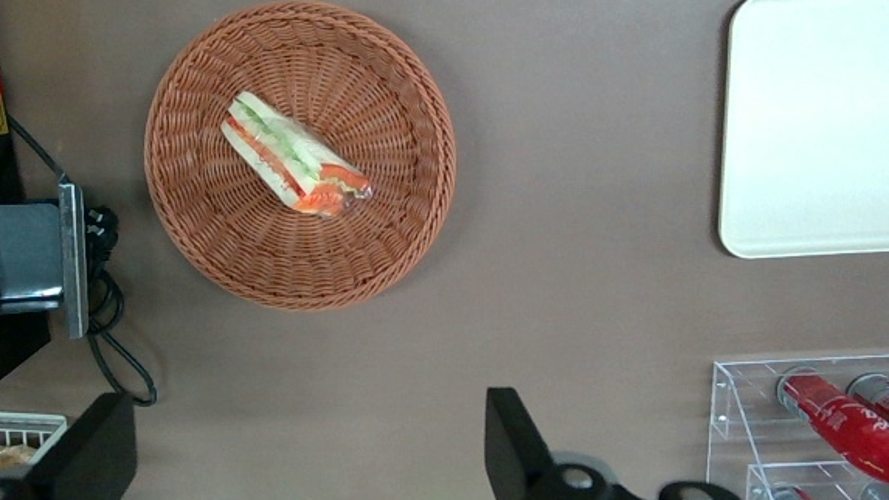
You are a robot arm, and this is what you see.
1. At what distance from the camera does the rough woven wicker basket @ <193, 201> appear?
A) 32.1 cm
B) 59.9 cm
B
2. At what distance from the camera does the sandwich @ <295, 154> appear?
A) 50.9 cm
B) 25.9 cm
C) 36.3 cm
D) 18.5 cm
A
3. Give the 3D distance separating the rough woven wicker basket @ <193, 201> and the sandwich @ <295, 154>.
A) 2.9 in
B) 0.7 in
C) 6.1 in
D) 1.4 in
C
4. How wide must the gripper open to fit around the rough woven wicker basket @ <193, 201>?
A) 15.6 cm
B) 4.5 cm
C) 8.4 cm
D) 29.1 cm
D
